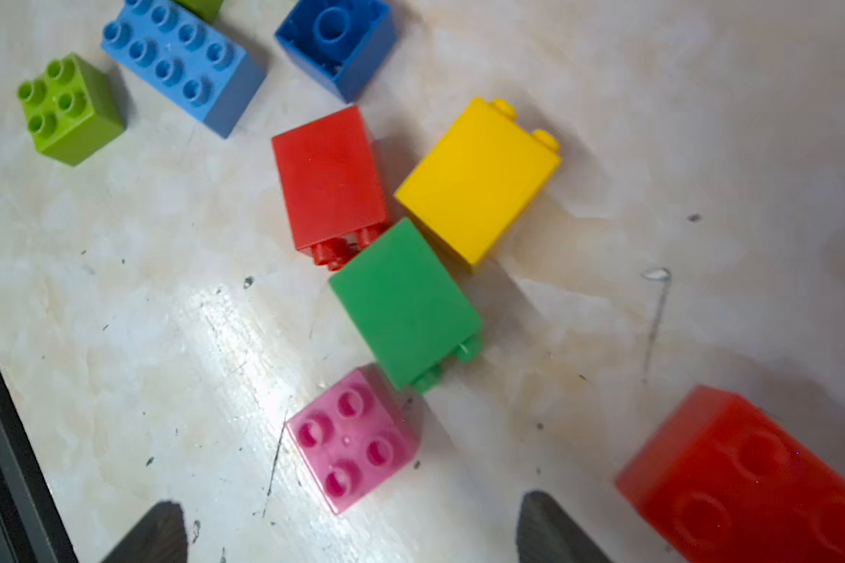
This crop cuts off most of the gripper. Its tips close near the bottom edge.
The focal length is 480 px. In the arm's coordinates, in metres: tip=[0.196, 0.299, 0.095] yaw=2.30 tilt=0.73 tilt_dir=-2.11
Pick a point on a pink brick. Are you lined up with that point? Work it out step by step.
Pink brick: pixel (352, 434)
Where the gripper would land if lowered straight down: (402, 470)
Error right in the image ≈ -0.015 m
Error up in the image ≈ 0.010 m
Image right, in the arm's axes = (cos(yaw), sin(yaw)) = (cos(2.30), sin(2.30)) = (-0.666, 0.746)
Image up, in the arm's axes = (-sin(yaw), cos(yaw)) = (-0.746, -0.666)
Move = error right × image right + error up × image up = -0.015 × (-0.666, 0.746) + 0.010 × (-0.746, -0.666) = (0.003, -0.018) m
Goal = tip + move = (0.196, 0.299) + (0.003, -0.018) = (0.199, 0.281) m
Distance to move = √(0.003² + (-0.018)²) = 0.018 m
Lined up (within 0.02 m)? 0.018 < 0.02, so yes
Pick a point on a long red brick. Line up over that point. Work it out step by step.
Long red brick: pixel (800, 524)
Where the gripper would land if lowered straight down: (402, 470)
Error right in the image ≈ 0.083 m
Error up in the image ≈ 0.003 m
Image right, in the arm's axes = (cos(yaw), sin(yaw)) = (cos(2.30), sin(2.30)) = (-0.666, 0.746)
Image up, in the arm's axes = (-sin(yaw), cos(yaw)) = (-0.746, -0.666)
Move = error right × image right + error up × image up = 0.083 × (-0.666, 0.746) + 0.003 × (-0.746, -0.666) = (-0.058, 0.060) m
Goal = tip + move = (0.196, 0.299) + (-0.058, 0.060) = (0.138, 0.359) m
Distance to move = √((-0.058)² + 0.060²) = 0.083 m
Lined up before moving (within 0.02 m)? 0.083 ≥ 0.02, so no
